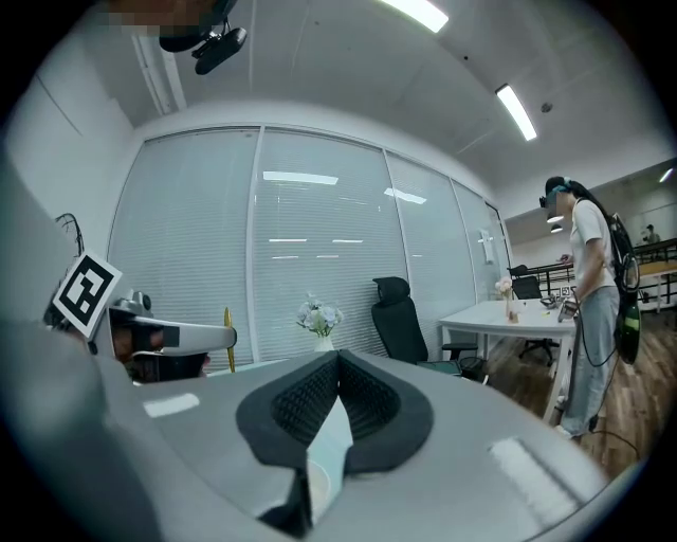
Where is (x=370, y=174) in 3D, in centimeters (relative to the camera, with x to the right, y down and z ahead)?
(27.6, -79.7, 118.8)

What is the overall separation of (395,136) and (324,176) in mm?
1210

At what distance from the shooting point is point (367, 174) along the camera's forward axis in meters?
1.177

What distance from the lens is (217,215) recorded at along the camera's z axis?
789mm

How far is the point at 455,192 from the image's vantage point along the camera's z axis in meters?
1.662

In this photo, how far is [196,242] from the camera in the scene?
2.401 feet

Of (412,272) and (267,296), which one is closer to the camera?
(267,296)

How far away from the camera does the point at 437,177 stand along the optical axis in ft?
5.142

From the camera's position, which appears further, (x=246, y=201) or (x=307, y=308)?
(x=246, y=201)

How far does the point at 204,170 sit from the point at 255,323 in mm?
1046

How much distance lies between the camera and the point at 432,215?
4.514ft

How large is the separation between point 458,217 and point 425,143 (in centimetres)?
111.7

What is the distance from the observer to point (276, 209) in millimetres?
903

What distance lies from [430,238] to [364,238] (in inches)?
27.21

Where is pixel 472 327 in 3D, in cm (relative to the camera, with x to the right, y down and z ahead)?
(97.1, 40.9, 91.5)

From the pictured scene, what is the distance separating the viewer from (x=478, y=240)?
1.708 metres

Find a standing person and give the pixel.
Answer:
(592, 308)

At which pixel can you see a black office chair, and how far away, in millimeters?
(399, 312), 931 millimeters

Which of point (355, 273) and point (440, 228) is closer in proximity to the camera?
point (355, 273)
